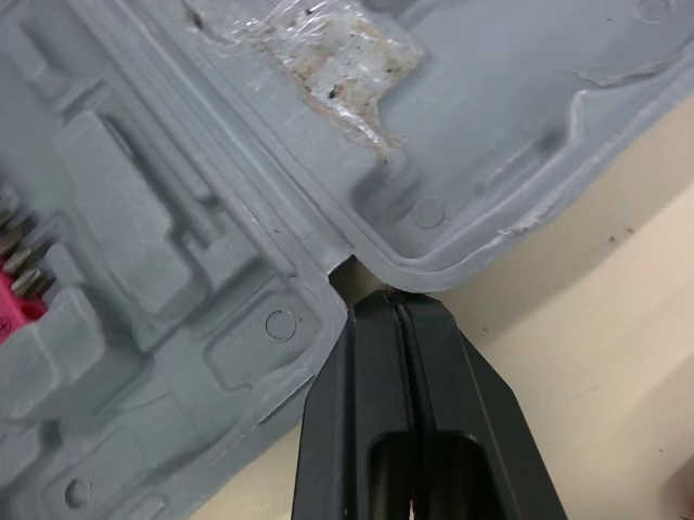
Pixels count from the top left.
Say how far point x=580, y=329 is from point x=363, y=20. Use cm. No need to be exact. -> ~9 centimetres
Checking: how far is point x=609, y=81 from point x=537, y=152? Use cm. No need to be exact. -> ~2 centimetres
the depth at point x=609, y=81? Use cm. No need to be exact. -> ~9 centimetres
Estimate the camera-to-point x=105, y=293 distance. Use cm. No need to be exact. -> ~11 centimetres
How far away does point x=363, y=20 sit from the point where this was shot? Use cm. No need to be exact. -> ~11 centimetres
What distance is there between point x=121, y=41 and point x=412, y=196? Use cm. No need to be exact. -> ~9 centimetres
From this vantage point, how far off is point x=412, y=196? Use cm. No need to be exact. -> ~10 centimetres
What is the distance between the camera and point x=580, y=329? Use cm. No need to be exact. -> ~9 centimetres
